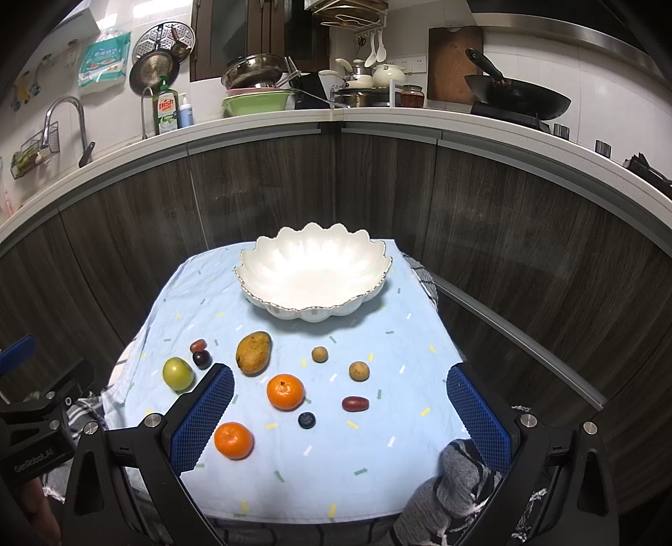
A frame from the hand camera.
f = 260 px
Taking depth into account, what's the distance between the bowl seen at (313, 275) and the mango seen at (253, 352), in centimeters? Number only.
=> 23.3
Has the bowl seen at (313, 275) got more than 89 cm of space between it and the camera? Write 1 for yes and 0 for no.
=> 0
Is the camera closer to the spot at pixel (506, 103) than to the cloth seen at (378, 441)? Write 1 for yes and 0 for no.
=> 0
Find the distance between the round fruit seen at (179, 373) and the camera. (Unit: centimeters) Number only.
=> 29.3
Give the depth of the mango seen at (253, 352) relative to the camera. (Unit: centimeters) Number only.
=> 33.5
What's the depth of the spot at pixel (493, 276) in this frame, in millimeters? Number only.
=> 475
